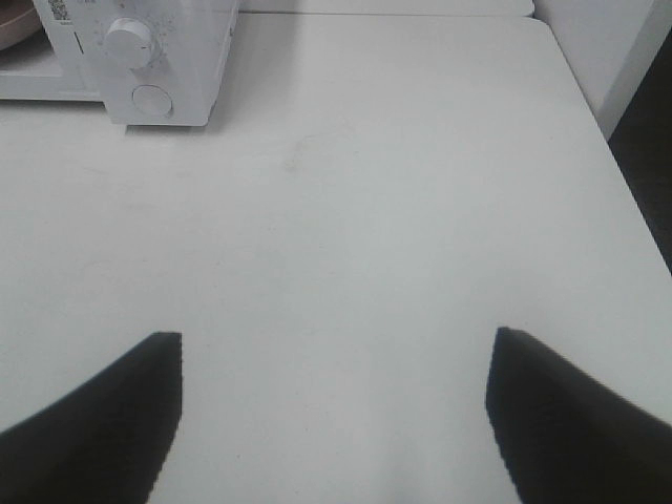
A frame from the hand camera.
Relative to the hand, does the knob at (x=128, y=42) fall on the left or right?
Left
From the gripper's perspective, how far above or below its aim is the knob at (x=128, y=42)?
Up: 2.5 in
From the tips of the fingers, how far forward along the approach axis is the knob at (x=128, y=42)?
14.0 in
